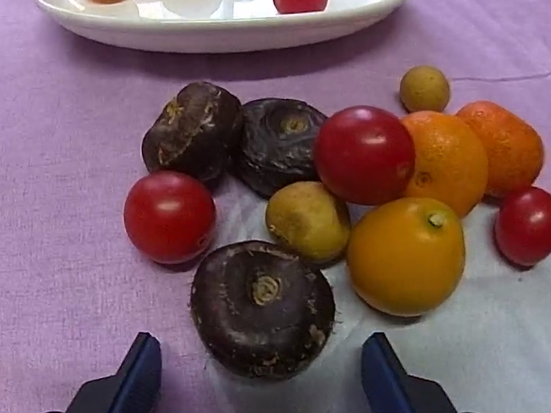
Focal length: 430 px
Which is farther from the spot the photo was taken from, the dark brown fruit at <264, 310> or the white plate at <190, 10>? white plate
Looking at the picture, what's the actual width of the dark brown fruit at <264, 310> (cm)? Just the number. 4.0
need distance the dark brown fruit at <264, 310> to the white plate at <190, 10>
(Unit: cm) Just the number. 20.1
